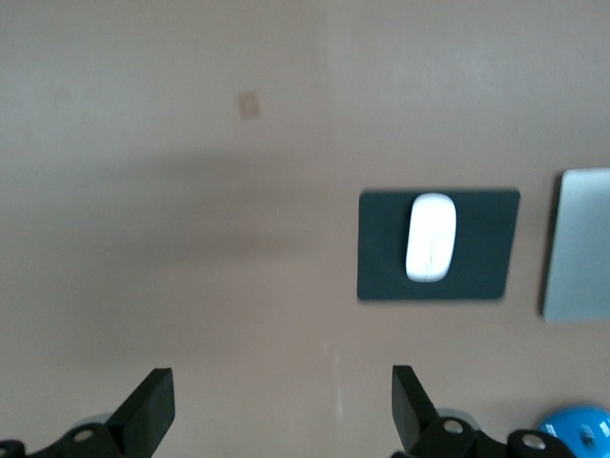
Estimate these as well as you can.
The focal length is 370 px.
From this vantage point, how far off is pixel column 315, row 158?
462 millimetres
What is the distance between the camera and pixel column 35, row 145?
465 millimetres
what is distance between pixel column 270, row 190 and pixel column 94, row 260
269 millimetres
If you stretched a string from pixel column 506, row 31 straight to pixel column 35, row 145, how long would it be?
583 millimetres
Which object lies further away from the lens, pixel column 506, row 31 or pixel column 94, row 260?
pixel column 94, row 260
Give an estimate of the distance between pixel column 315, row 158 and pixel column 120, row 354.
417 millimetres
